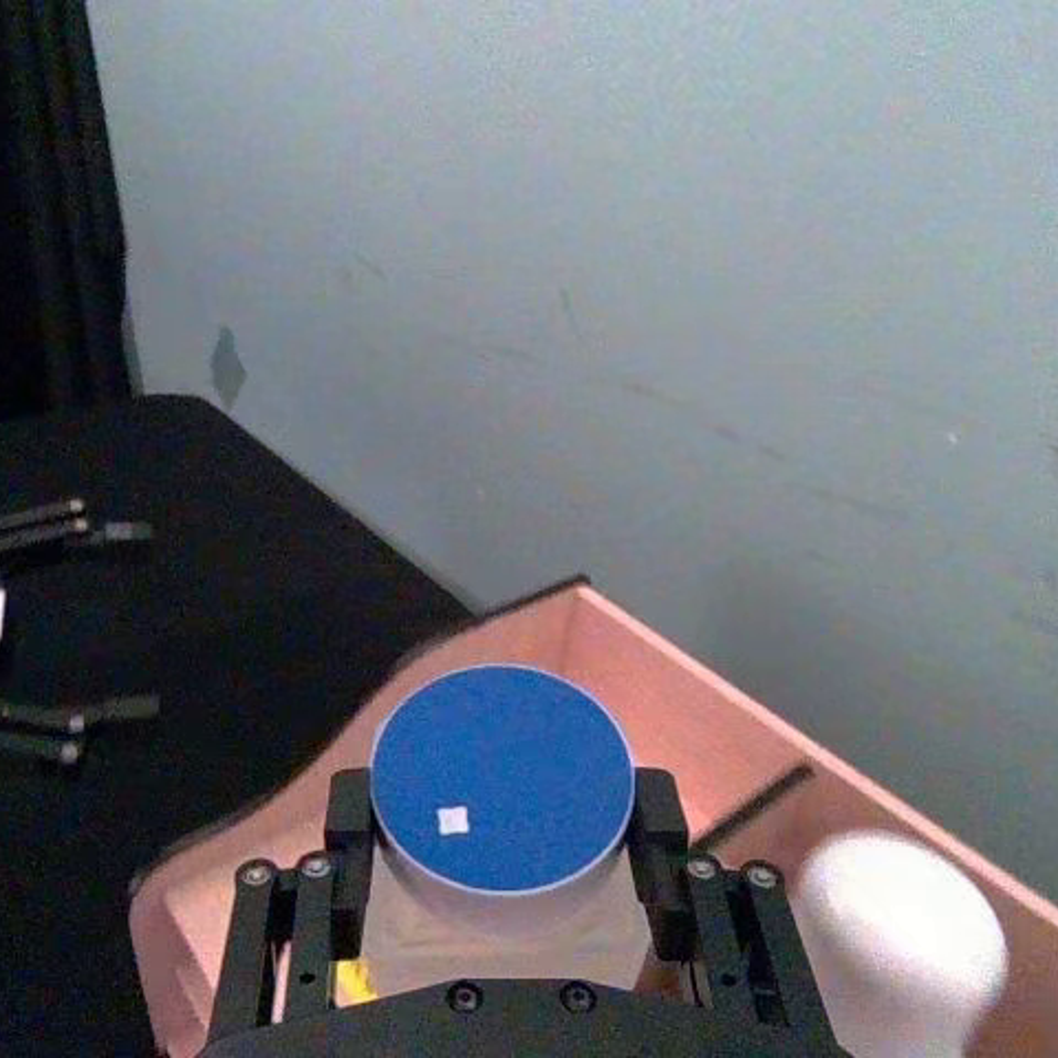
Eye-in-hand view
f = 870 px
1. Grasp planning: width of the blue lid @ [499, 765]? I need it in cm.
4.4
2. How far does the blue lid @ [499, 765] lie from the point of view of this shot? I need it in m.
0.150
